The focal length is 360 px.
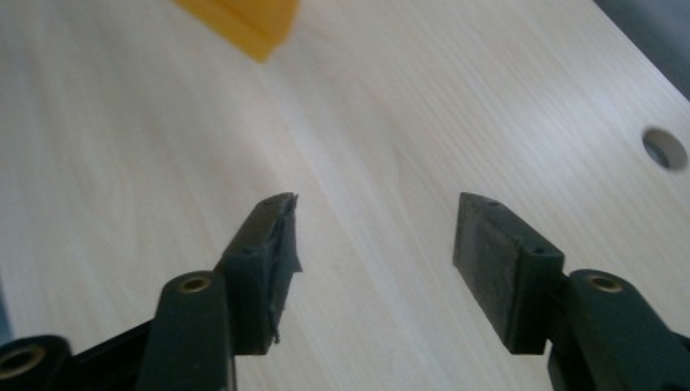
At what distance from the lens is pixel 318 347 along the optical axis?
0.694ft

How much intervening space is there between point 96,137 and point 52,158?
28 mm

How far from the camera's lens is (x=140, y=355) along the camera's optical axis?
0.209 feet

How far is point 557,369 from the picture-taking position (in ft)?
0.221

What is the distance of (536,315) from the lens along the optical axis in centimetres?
7.3

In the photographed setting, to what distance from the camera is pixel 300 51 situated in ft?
0.979

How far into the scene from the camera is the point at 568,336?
0.218 ft

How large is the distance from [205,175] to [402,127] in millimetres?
155

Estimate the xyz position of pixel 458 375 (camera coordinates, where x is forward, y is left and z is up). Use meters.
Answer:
(0.221, -0.072, -0.113)

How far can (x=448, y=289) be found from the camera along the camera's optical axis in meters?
0.242

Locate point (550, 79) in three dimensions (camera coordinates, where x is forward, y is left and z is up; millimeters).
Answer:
(347, -204, 115)

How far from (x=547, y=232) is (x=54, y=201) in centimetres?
34.4

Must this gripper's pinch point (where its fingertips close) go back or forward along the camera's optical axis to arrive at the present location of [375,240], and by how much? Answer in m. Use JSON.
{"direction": "forward", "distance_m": 0.133}

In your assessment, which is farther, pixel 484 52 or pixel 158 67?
pixel 484 52

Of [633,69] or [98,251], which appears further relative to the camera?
[633,69]

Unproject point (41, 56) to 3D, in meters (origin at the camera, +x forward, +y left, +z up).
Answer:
(0.252, 0.217, 0.100)

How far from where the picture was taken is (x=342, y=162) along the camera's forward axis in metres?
0.265

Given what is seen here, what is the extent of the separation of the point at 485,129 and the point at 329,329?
0.692ft

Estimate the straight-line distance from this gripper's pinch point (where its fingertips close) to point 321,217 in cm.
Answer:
13.5

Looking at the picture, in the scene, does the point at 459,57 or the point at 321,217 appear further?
the point at 459,57

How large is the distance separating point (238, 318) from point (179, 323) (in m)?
0.016

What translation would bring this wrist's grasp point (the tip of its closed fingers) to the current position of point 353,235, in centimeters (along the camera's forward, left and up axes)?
(13.1, 0.2, -2.1)

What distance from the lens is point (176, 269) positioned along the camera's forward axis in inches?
8.40

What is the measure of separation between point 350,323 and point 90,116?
8.84 inches

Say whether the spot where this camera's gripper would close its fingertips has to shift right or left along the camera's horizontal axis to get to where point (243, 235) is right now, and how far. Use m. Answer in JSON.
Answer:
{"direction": "left", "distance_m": 0.031}

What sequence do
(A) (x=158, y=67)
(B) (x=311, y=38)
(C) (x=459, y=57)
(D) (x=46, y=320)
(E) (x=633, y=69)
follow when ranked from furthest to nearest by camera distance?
(E) (x=633, y=69)
(C) (x=459, y=57)
(B) (x=311, y=38)
(A) (x=158, y=67)
(D) (x=46, y=320)

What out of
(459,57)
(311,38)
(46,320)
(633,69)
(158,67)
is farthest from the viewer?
(633,69)
